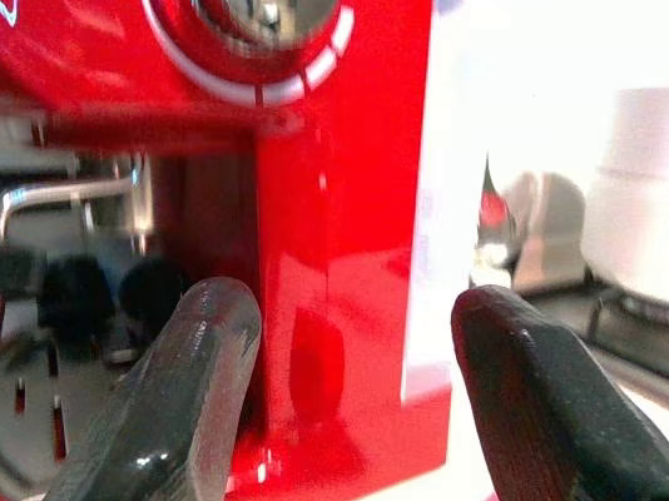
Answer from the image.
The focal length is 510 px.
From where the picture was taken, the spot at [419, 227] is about 22.6 centimeters away.
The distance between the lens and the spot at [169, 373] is 6.6 centimeters.
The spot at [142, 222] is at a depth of 25.0 centimeters.
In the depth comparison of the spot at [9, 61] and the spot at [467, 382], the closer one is the spot at [467, 382].
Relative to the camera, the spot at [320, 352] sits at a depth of 22.1 centimeters.
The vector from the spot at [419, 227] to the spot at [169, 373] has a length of 17.2 centimeters.
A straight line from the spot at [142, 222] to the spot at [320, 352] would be 11.1 centimeters long.
